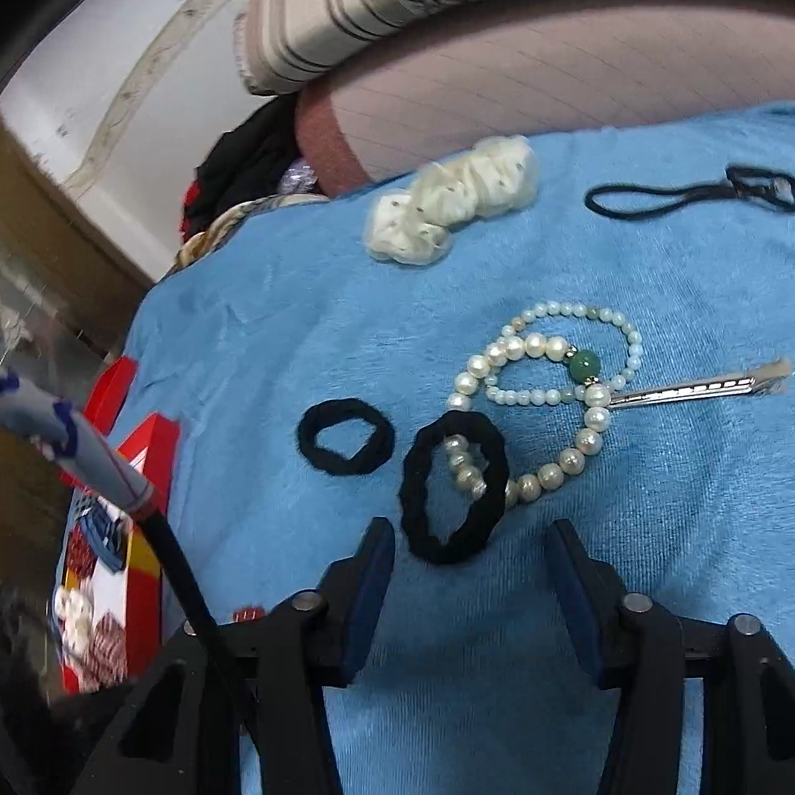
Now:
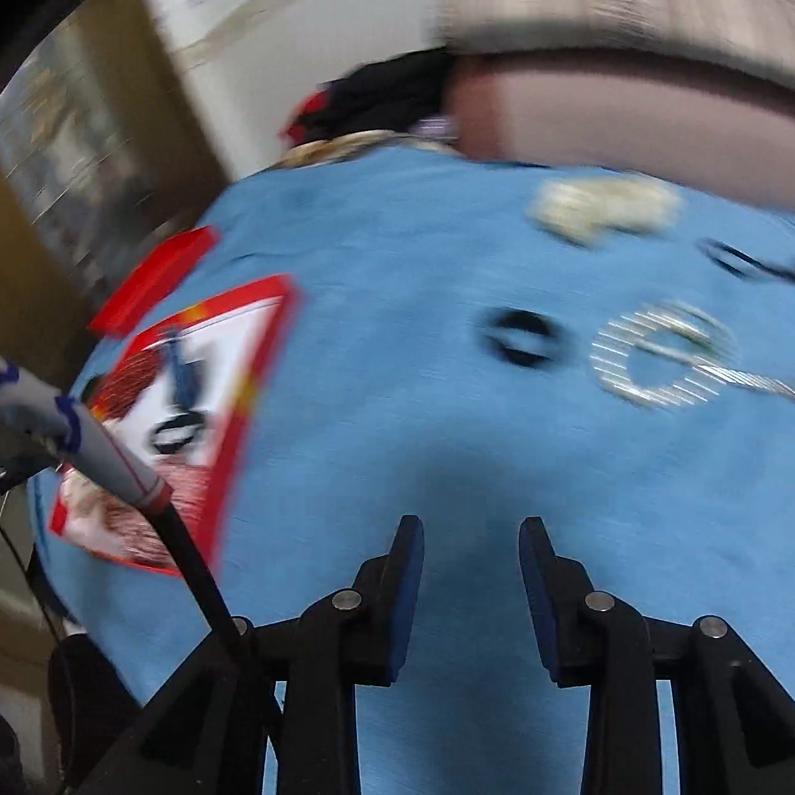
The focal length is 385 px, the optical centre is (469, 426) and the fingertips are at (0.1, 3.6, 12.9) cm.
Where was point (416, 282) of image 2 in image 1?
[260, 381]
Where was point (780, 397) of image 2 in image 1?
[731, 397]
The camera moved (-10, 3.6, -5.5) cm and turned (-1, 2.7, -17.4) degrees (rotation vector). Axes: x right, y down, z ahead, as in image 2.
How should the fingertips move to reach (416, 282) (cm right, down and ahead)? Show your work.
Same point in image 1: (260, 381)
Lens distortion: too large to triangulate
Depth by eye ≈ 29.0 cm
Right of the camera ≈ -4.2 cm
Down from the camera ≈ -11.6 cm
From the fingertips = (right, down, depth) - fingertips = (-4.2, -11.6, 29.0) - (0.1, 3.6, 12.9) = (-4.3, -15.2, 16.1) cm
Would the fingertips close on that exact spot? no
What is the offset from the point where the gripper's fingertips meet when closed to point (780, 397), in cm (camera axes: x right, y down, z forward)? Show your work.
Same point in image 1: (731, 397)
Lens distortion: too large to triangulate
Depth by eye ≈ 18.1 cm
Right of the camera ≈ 19.4 cm
Down from the camera ≈ -1.8 cm
From the fingertips = (right, down, depth) - fingertips = (19.4, -1.8, 18.1) - (0.1, 3.6, 12.9) = (19.3, -5.4, 5.2) cm
Would the fingertips close on that exact spot? no
